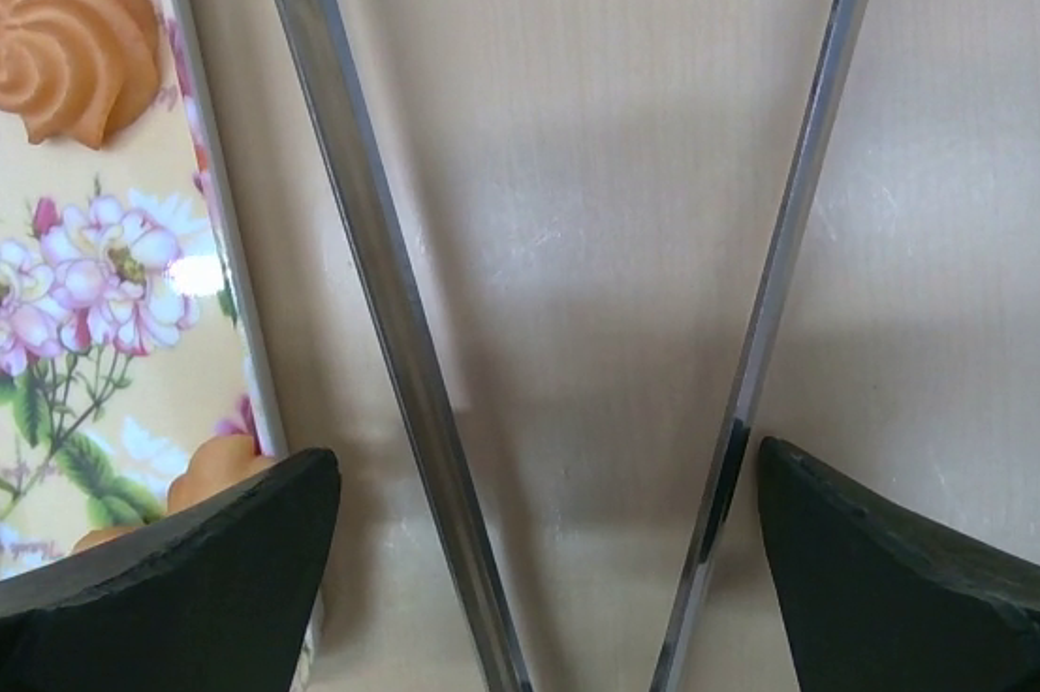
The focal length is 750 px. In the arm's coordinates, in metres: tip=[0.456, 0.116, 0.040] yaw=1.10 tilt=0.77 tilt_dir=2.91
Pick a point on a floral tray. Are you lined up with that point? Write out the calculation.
Floral tray: pixel (113, 352)
Going straight down, the gripper lands at: (553, 454)
Offset right in the image ~ -0.105 m
Offset up in the image ~ 0.021 m
Image right, in the arm's axes = (cos(yaw), sin(yaw)) = (cos(1.10), sin(1.10)) = (0.454, 0.891)
Image up, in the arm's axes = (-sin(yaw), cos(yaw)) = (-0.891, 0.454)
Move = offset right * image right + offset up * image up = -0.105 * (0.454, 0.891) + 0.021 * (-0.891, 0.454) = (-0.066, -0.084) m
Target = tip + move = (0.456, 0.116) + (-0.066, -0.084) = (0.390, 0.032) m
Distance to move = sqrt((-0.066)**2 + (-0.084)**2) = 0.107 m
Lined up (within 0.02 m)? 0.107 >= 0.02, so no
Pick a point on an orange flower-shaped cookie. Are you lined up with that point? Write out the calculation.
Orange flower-shaped cookie: pixel (61, 23)
Going straight down, the gripper lands at: (553, 454)
Offset right in the image ~ -0.095 m
Offset up in the image ~ 0.088 m
Image right, in the arm's axes = (cos(yaw), sin(yaw)) = (cos(1.10), sin(1.10)) = (0.454, 0.891)
Image up, in the arm's axes = (-sin(yaw), cos(yaw)) = (-0.891, 0.454)
Move = offset right * image right + offset up * image up = -0.095 * (0.454, 0.891) + 0.088 * (-0.891, 0.454) = (-0.122, -0.045) m
Target = tip + move = (0.456, 0.116) + (-0.122, -0.045) = (0.334, 0.071) m
Distance to move = sqrt((-0.122)**2 + (-0.045)**2) = 0.130 m
Lined up (within 0.02 m)? 0.130 >= 0.02, so no
